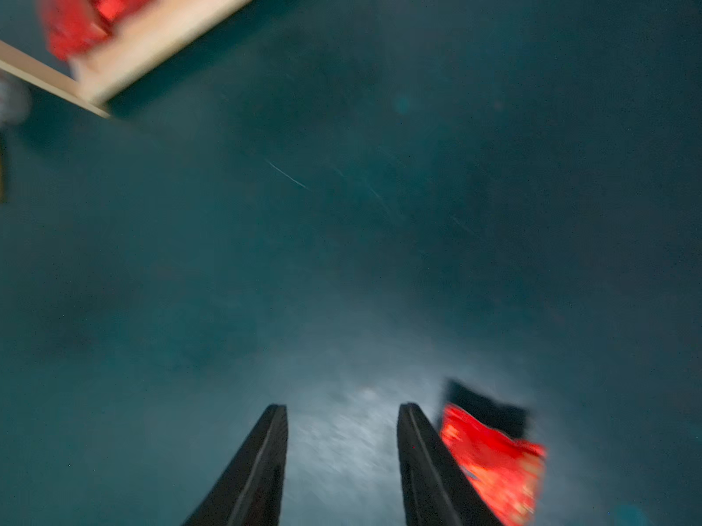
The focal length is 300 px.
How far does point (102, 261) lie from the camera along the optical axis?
0.943ft

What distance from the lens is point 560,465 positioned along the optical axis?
0.191m

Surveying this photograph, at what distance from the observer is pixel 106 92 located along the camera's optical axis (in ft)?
0.890

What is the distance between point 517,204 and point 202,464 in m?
0.312

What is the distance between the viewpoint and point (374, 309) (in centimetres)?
22.2

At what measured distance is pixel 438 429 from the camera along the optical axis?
0.678 feet

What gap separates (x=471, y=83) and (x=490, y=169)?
0.061 meters

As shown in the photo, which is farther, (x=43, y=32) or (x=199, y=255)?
(x=43, y=32)

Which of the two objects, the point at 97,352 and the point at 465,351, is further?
the point at 97,352

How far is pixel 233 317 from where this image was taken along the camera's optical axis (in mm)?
248

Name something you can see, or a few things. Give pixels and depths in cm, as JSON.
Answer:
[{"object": "red bag", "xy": [493, 459], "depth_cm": 17.9}]

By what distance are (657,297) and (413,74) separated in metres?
0.207

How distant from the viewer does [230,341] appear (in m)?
0.248

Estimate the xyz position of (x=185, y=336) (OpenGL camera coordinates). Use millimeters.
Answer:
(-150, -62, -258)

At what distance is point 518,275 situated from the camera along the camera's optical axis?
0.663 feet

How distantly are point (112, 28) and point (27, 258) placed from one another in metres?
0.255

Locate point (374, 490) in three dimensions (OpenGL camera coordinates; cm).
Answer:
(1.6, -15.0, -21.4)

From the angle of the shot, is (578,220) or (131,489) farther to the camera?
(131,489)
